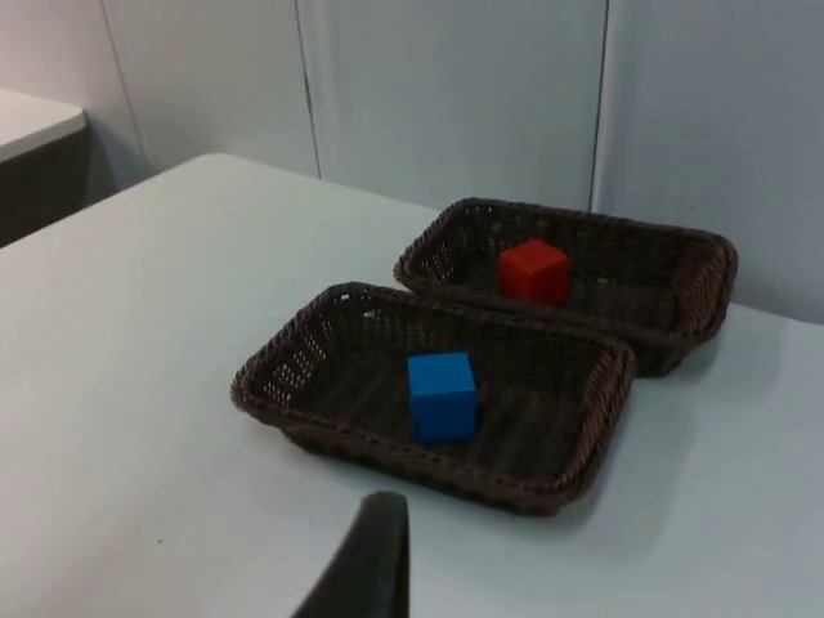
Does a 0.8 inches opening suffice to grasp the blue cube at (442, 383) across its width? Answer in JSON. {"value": false}
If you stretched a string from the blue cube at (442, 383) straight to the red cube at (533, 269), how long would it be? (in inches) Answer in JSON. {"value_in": 6.9}
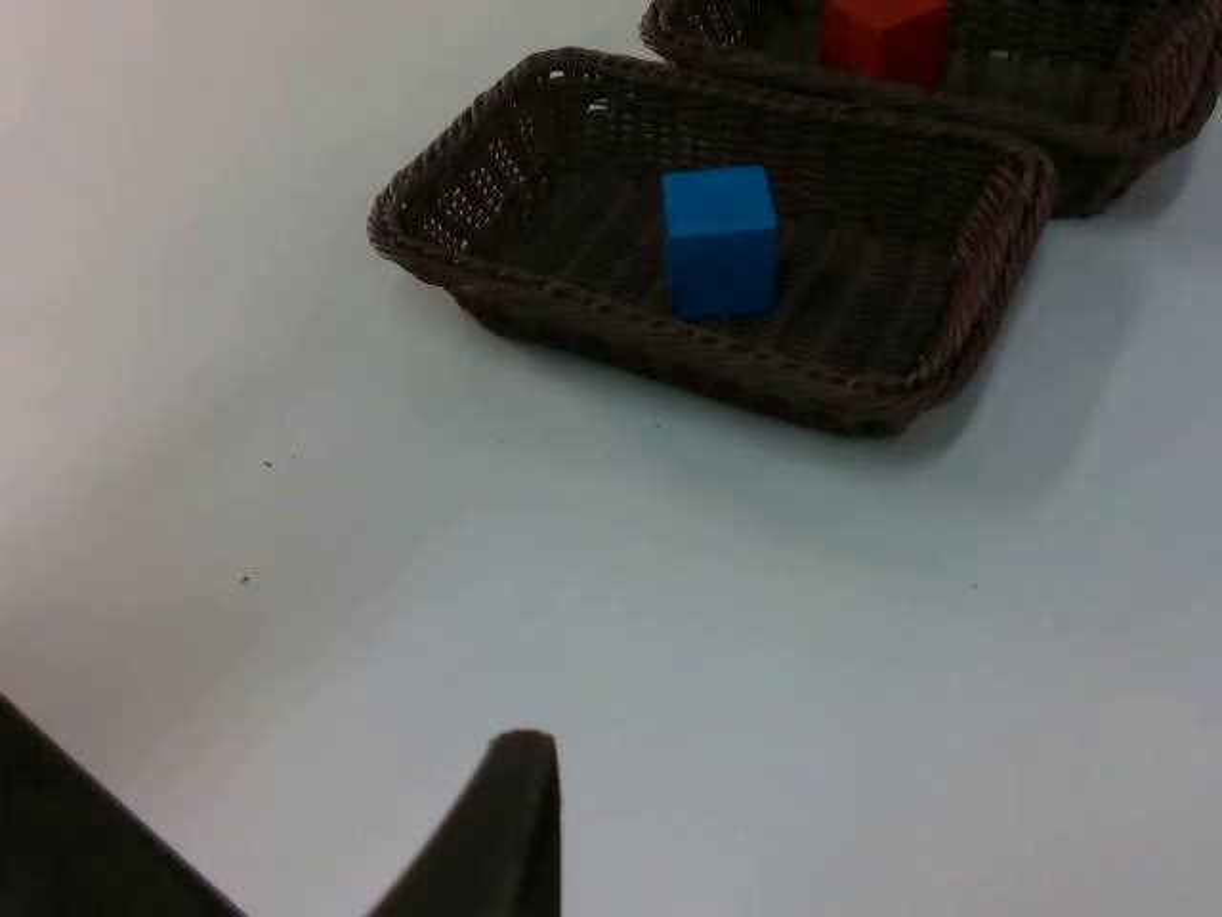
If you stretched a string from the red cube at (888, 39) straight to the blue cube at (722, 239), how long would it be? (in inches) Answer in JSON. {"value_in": 7.3}
